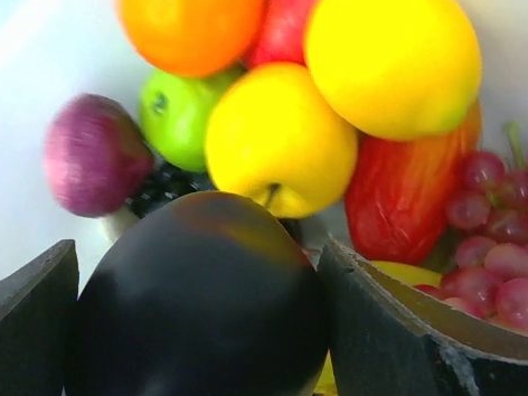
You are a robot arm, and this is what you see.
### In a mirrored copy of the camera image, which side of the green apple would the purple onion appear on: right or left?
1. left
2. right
2.

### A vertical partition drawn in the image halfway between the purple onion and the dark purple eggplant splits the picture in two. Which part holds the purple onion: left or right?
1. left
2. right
1.

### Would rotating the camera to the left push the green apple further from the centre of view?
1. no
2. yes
1.

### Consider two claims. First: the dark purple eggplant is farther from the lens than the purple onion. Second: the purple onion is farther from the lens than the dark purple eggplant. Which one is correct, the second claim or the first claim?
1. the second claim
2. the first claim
1.

